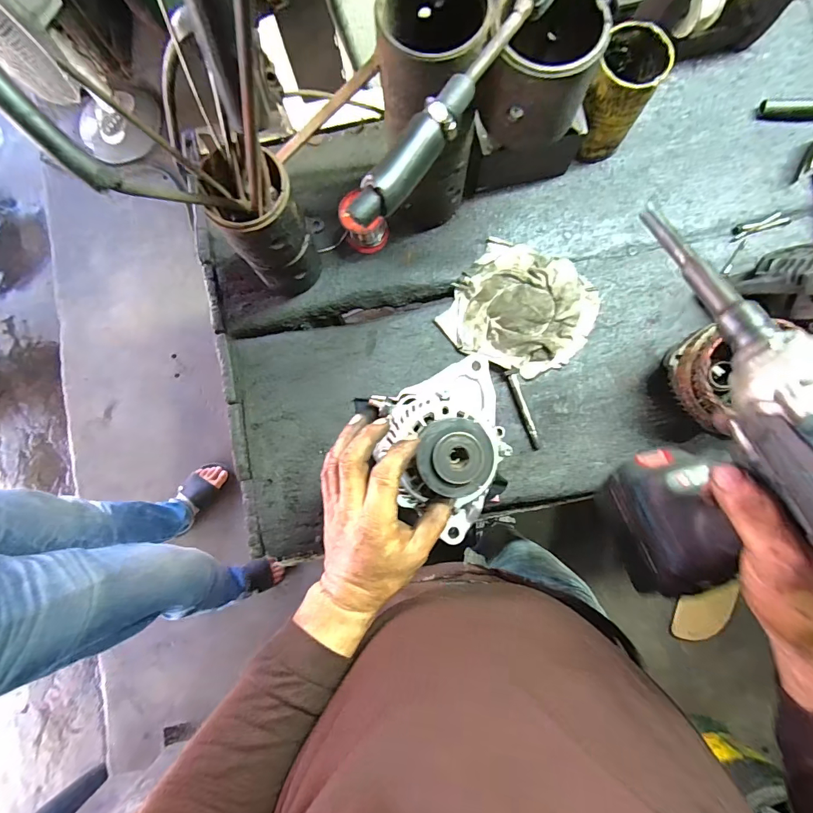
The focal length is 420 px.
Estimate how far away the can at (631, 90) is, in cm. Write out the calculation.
Edge pixels: (653, 22), (597, 162)
Physical size ≈ 17.4 cm
Size in pixels = √((653 − 597)² + (162 − 22)²) = 151 px
Depth = focal length × physical size / size in pixels = 420 × 17.4 / 151 = 48.4 cm
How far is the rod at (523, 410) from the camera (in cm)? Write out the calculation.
Edge pixels: (509, 370), (537, 450)
Physical size ≈ 10.4 cm
Size in pixels = √((537 − 509)² + (450 − 370)²) = 85 px
Depth = focal length × physical size / size in pixels = 420 × 10.4 / 85 = 51.4 cm
